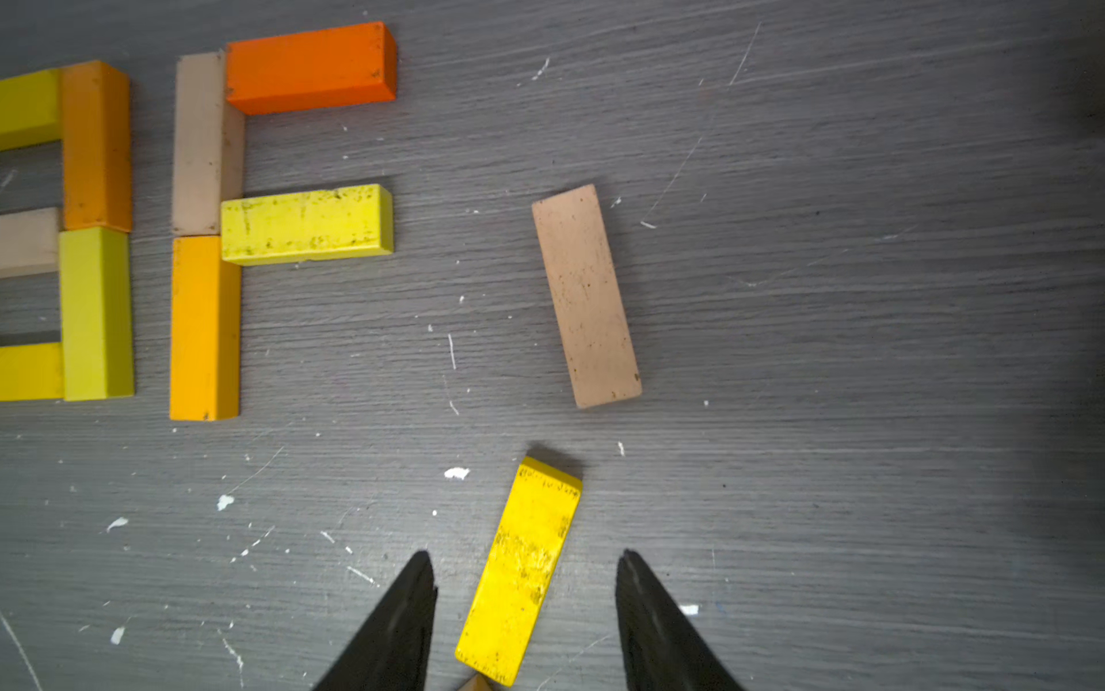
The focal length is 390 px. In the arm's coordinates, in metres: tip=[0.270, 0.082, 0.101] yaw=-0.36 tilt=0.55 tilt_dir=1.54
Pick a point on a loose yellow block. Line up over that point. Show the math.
Loose yellow block: pixel (542, 509)
Spot straight below the gripper: (571, 480)
Gap right in the image: about -0.012 m
Gap up in the image: about -0.013 m
Image right, in the arm's axes = (cos(yaw), sin(yaw)) = (cos(-0.36), sin(-0.36)) = (0.936, -0.352)
Image up, in the arm's axes = (-sin(yaw), cos(yaw)) = (0.352, 0.936)
Move = gap right * image right + gap up * image up = -0.012 * (0.936, -0.352) + (-0.013) * (0.352, 0.936) = (-0.016, -0.008) m
Target = tip + move = (0.270, 0.082) + (-0.016, -0.008) = (0.254, 0.074) m
Distance to move = sqrt((-0.016)^2 + (-0.008)^2) = 0.018 m
Lined up before the move (within 0.02 m)? 0.018 < 0.02, so yes
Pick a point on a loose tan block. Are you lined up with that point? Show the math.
Loose tan block: pixel (586, 297)
Spot straight below the gripper: (571, 480)
Gap right in the image: about 0.007 m
Gap up in the image: about 0.075 m
Image right, in the arm's axes = (cos(yaw), sin(yaw)) = (cos(-0.36), sin(-0.36)) = (0.936, -0.352)
Image up, in the arm's axes = (-sin(yaw), cos(yaw)) = (0.352, 0.936)
Move = gap right * image right + gap up * image up = 0.007 * (0.936, -0.352) + 0.075 * (0.352, 0.936) = (0.033, 0.068) m
Target = tip + move = (0.270, 0.082) + (0.033, 0.068) = (0.303, 0.150) m
Distance to move = sqrt(0.033^2 + 0.068^2) = 0.076 m
Lined up (within 0.02 m)? 0.076 >= 0.02, so no
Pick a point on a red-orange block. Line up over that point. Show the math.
Red-orange block: pixel (311, 66)
Spot straight below the gripper: (571, 480)
Gap right in the image: about -0.133 m
Gap up in the image: about 0.190 m
Image right, in the arm's axes = (cos(yaw), sin(yaw)) = (cos(-0.36), sin(-0.36)) = (0.936, -0.352)
Image up, in the arm's axes = (-sin(yaw), cos(yaw)) = (0.352, 0.936)
Move = gap right * image right + gap up * image up = -0.133 * (0.936, -0.352) + 0.190 * (0.352, 0.936) = (-0.058, 0.225) m
Target = tip + move = (0.270, 0.082) + (-0.058, 0.225) = (0.212, 0.307) m
Distance to move = sqrt((-0.058)^2 + 0.225^2) = 0.232 m
Lined up before the move (within 0.02 m)? 0.232 >= 0.02, so no
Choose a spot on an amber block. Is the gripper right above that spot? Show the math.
Amber block: pixel (204, 330)
Spot straight below the gripper: (571, 480)
Gap right in the image: about -0.196 m
Gap up in the image: about 0.064 m
Image right, in the arm's axes = (cos(yaw), sin(yaw)) = (cos(-0.36), sin(-0.36)) = (0.936, -0.352)
Image up, in the arm's axes = (-sin(yaw), cos(yaw)) = (0.352, 0.936)
Move = gap right * image right + gap up * image up = -0.196 * (0.936, -0.352) + 0.064 * (0.352, 0.936) = (-0.161, 0.129) m
Target = tip + move = (0.270, 0.082) + (-0.161, 0.129) = (0.109, 0.211) m
Distance to move = sqrt((-0.161)^2 + 0.129^2) = 0.206 m
Lined up (within 0.02 m)? 0.206 >= 0.02, so no
